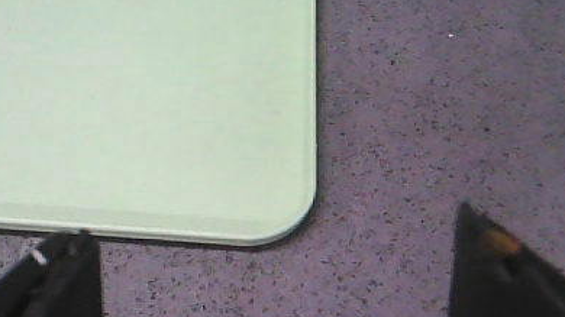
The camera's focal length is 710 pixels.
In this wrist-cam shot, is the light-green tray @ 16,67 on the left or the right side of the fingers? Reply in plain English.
To center on the light-green tray @ 16,67, the arm must translate left.
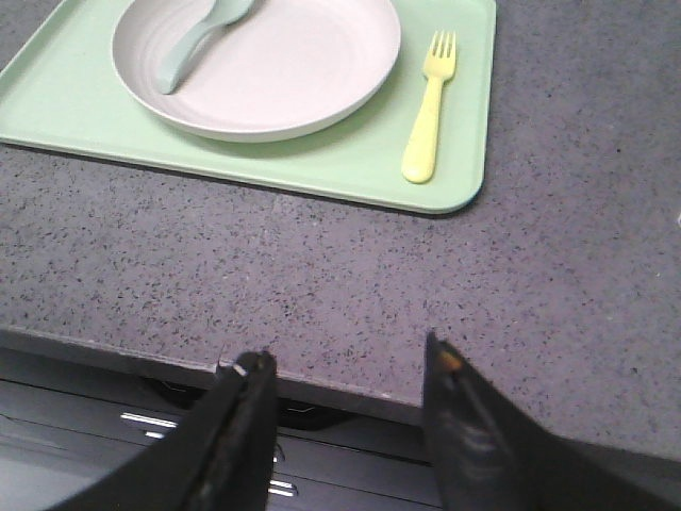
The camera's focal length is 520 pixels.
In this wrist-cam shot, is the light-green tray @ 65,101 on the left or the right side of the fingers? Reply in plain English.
To center on the light-green tray @ 65,101, the arm must translate left.
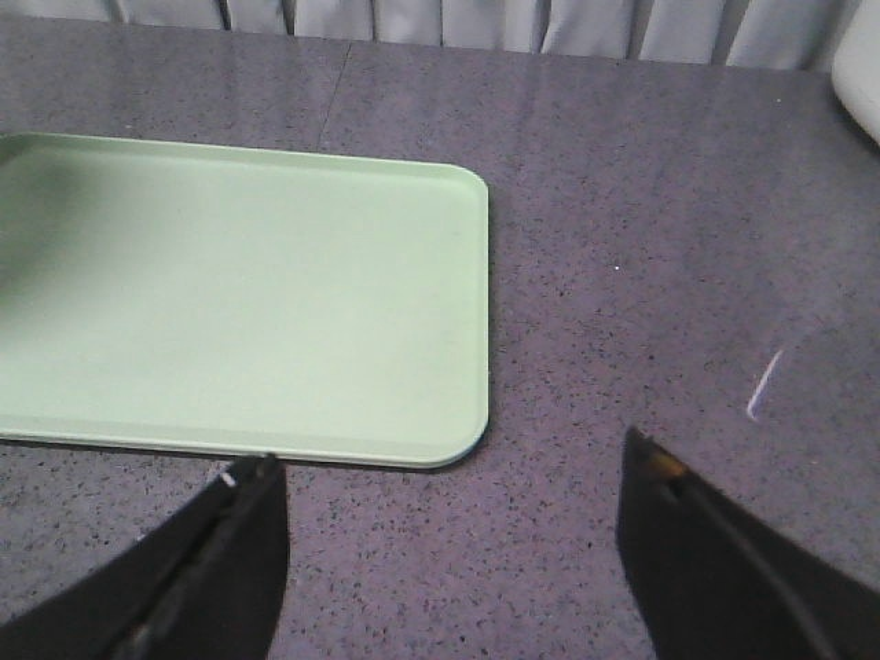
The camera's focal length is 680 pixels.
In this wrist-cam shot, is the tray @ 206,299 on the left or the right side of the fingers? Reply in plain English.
To center on the tray @ 206,299, the arm must translate left.
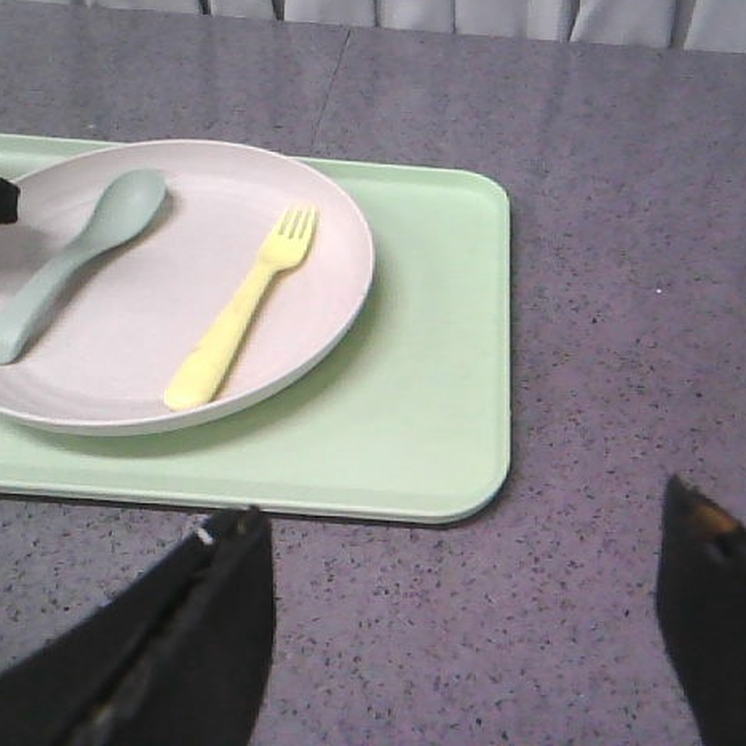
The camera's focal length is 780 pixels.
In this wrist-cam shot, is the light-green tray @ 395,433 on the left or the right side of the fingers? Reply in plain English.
To center on the light-green tray @ 395,433, the arm must translate left.
